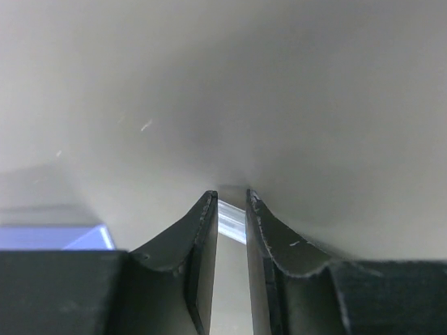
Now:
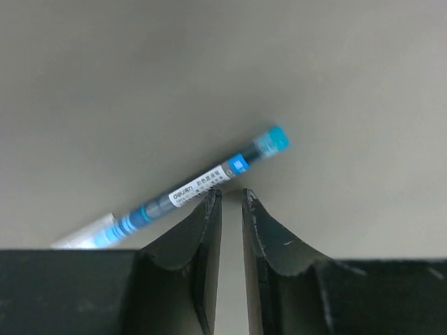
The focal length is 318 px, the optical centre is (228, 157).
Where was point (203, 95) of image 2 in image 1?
[430, 197]
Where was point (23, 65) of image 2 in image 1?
[237, 113]
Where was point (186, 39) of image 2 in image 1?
[436, 136]
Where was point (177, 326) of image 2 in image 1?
on the gripper
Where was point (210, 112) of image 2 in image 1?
[430, 216]
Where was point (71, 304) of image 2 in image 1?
on the gripper
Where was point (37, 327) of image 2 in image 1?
on the gripper
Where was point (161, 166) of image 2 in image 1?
[344, 244]
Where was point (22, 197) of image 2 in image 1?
hidden
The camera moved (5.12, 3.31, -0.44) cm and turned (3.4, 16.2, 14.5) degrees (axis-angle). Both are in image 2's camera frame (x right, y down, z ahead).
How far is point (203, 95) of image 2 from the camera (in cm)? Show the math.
Same point in image 1: (430, 197)
Lens distortion: small
With the camera's turn undone = (430, 197) rotated by (-3.4, -16.2, -14.5) degrees = (327, 175)
Shift in x = 327 - 203 = 124 px
Pixels from centre = 327 - 228 = 99 px
Depth = (focal length * move right - pixels from centre * move ahead) / shift = (318 * 5.12 - 99 * (-0.44)) / 124 = (1628.16 - (-43.56)) / 124 = 1671.72 / 124 = 13.5 cm
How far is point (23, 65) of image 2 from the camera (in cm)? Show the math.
Same point in image 1: (237, 113)
Lens distortion: small
With the camera's turn undone = (237, 113) rotated by (-3.4, -16.2, -14.5) degrees = (137, 142)
Shift in x = 137 - 23 = 114 px
Pixels from centre = 137 - 228 = -91 px
Depth = (focal length * move right - pixels from centre * move ahead) / shift = (318 * 5.12 - (-91) * (-0.44)) / 114 = (1628.16 - 40.04) / 114 = 1588.12 / 114 = 13.9 cm
